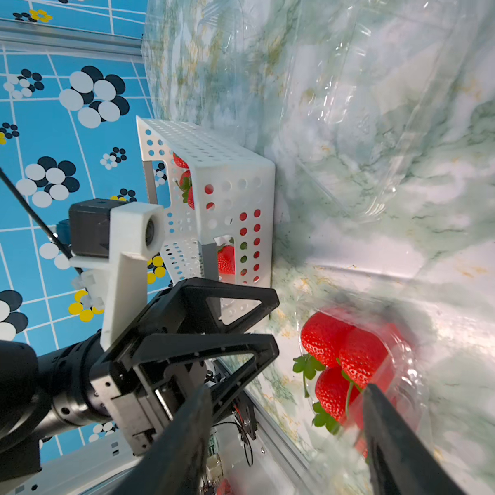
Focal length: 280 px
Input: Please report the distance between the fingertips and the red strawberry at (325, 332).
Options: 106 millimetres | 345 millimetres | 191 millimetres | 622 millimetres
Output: 106 millimetres
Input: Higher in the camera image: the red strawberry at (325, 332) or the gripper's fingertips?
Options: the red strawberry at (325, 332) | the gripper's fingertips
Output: the red strawberry at (325, 332)
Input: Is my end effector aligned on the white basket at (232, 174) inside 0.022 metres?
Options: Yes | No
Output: No
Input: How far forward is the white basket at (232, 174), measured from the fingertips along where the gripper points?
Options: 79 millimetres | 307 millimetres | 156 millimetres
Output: 156 millimetres
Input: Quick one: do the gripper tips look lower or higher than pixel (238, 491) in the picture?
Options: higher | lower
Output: higher
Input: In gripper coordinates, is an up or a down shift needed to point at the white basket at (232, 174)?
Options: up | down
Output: up
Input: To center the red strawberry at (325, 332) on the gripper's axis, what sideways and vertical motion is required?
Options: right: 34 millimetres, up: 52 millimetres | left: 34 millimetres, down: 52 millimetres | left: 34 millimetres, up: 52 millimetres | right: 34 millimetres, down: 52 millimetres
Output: right: 34 millimetres, down: 52 millimetres
